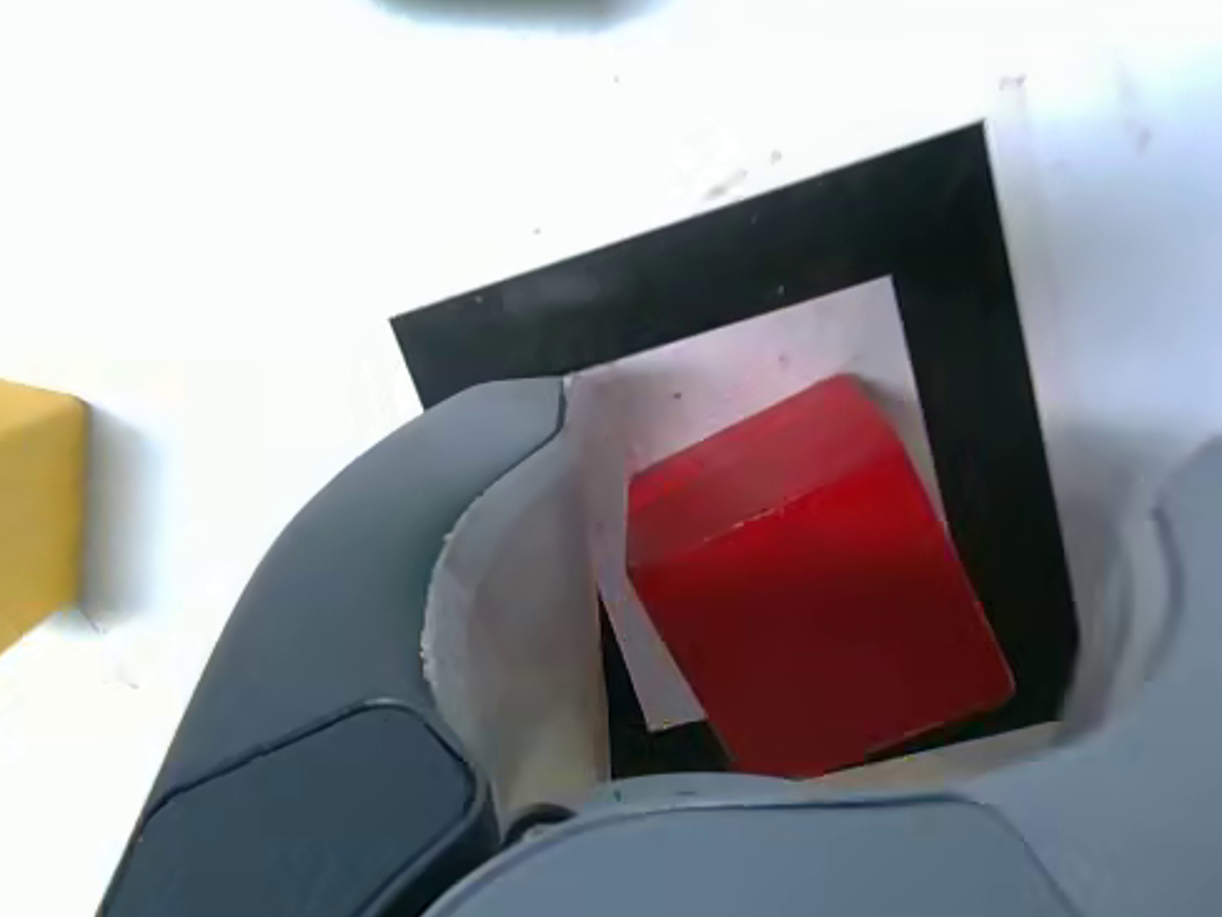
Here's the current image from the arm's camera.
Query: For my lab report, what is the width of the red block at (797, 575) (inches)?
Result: 1.5 in
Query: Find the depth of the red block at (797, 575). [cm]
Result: 12.6 cm
